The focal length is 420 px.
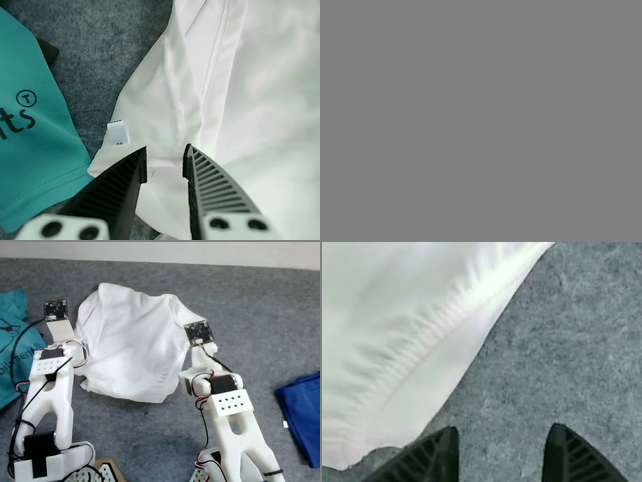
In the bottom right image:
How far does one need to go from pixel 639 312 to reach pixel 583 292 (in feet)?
0.094

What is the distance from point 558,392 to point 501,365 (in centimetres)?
3.0

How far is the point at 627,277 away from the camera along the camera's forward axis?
19.9cm

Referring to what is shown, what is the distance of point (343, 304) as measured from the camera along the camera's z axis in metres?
0.183

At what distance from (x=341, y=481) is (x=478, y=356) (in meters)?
0.085

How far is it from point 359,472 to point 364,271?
0.300 ft

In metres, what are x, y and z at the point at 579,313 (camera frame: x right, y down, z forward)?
(0.047, -0.023, 0.198)

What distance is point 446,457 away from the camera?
118mm

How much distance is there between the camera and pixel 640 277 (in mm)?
199

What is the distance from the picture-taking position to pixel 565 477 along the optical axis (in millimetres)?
104

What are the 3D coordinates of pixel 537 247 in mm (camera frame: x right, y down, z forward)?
(26, -54, 195)

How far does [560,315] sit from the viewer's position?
0.198 m

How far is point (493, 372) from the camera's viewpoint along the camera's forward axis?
0.197 metres

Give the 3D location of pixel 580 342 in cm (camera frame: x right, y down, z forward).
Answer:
(4.7, -0.9, 19.7)

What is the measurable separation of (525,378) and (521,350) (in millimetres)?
13

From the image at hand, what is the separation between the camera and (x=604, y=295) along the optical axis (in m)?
0.198

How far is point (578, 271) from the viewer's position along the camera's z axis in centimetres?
19.9
